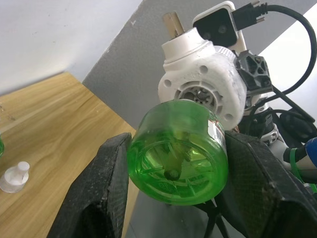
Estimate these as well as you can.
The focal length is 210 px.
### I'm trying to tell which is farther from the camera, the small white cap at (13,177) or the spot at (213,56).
the small white cap at (13,177)

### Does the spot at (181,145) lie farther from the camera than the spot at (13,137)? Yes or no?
no

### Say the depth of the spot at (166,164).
90 mm

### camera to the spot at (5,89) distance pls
330 mm

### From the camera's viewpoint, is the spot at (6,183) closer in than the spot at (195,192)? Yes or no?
no

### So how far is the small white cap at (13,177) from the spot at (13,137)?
80 mm

